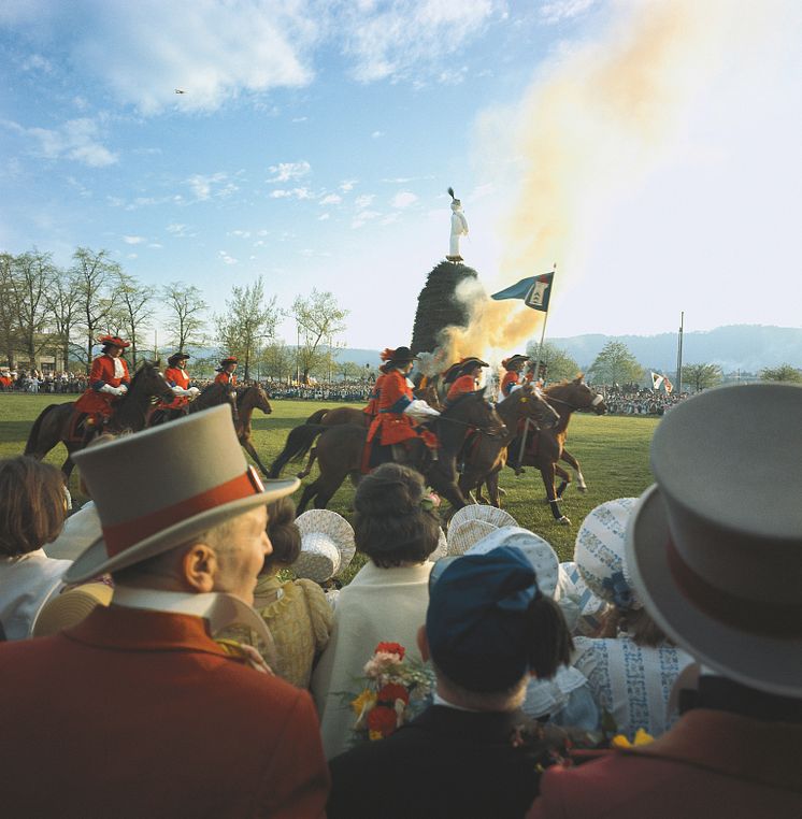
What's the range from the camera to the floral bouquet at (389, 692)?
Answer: 1.90 m
